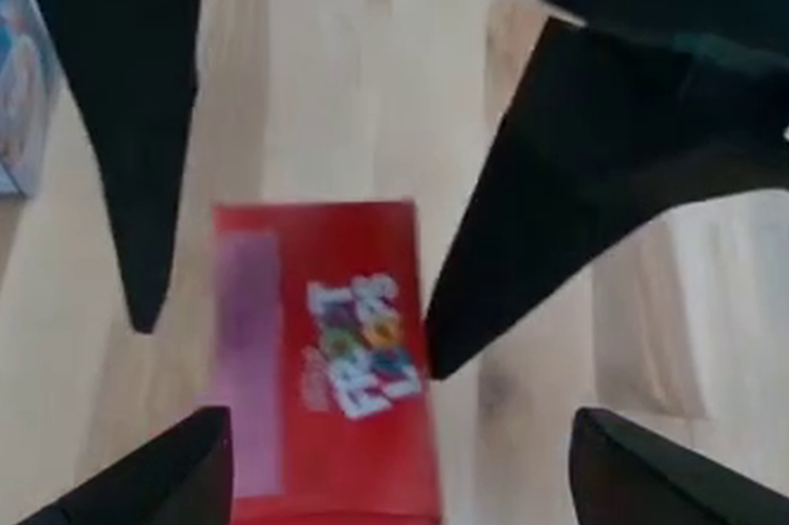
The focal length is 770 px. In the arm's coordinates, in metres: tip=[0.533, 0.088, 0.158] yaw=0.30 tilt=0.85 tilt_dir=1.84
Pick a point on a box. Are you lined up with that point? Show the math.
Box: pixel (322, 386)
Going straight down, the gripper lands at: (389, 506)
Gap right in the picture ~ -0.013 m
Gap up in the picture ~ 0.024 m
Picture right, in the arm's axes = (cos(yaw), sin(yaw)) = (cos(0.30), sin(0.30)) = (0.955, 0.296)
Picture up, in the arm's axes = (-sin(yaw), cos(yaw)) = (-0.296, 0.955)
Move = gap right * picture right + gap up * picture up = -0.013 * (0.955, 0.296) + 0.024 * (-0.296, 0.955) = (-0.020, 0.019) m
Goal = tip + move = (0.533, 0.088) + (-0.020, 0.019) = (0.513, 0.107) m
Length of the move = sqrt((-0.020)**2 + 0.019**2) = 0.028 m
Lined up (within 0.02 m)? 0.028 >= 0.02, so no
